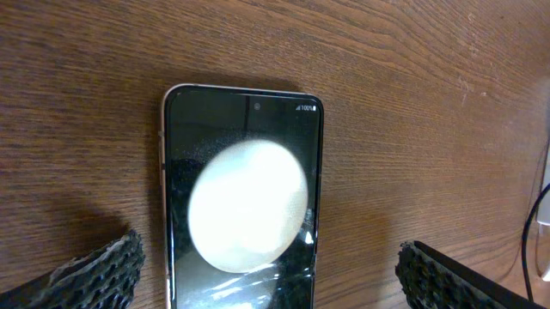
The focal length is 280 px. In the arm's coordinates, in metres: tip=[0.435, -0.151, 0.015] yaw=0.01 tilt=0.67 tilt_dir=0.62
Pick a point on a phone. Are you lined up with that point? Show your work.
Phone: at (241, 133)
Spot straight below the gripper: (241, 232)
Gap right in the picture: about -0.001 m
Gap up in the picture: about 0.041 m
Picture right, in the arm's axes = (cos(yaw), sin(yaw)) = (cos(0.01), sin(0.01)) = (1.000, 0.010)
Picture up, in the arm's axes = (-sin(yaw), cos(yaw)) = (-0.010, 1.000)
Move = gap right * picture right + gap up * picture up = -0.001 * (1.000, 0.010) + 0.041 * (-0.010, 1.000) = (-0.001, 0.041) m
Target = tip + move = (0.435, -0.151) + (-0.001, 0.041) = (0.434, -0.110) m
Length of the move = sqrt((-0.001)^2 + 0.041^2) = 0.041 m
Lined up (within 0.02 m)? 0.041 >= 0.02, so no
